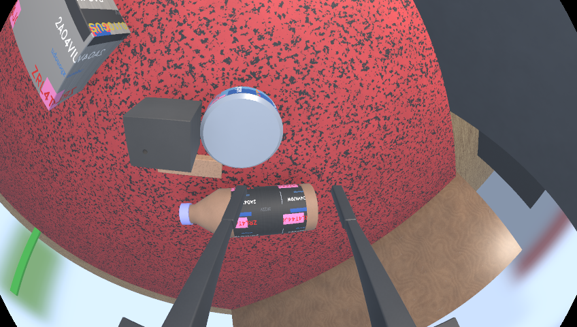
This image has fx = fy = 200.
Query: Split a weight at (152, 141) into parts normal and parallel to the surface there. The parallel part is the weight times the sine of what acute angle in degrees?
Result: 0°
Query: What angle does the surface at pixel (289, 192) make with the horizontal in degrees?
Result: 89°
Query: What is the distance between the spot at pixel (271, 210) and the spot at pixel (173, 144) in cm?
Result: 13.5 cm
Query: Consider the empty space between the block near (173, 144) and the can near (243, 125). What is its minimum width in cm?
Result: 0.5 cm
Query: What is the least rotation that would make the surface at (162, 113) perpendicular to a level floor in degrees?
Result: 0°
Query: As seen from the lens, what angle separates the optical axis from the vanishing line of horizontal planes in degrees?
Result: 52°
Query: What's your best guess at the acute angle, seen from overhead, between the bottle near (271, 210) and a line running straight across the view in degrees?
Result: 5°
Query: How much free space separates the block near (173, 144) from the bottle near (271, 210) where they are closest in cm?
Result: 5.6 cm
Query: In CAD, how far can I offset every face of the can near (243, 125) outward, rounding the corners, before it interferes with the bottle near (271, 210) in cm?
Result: 3.9 cm
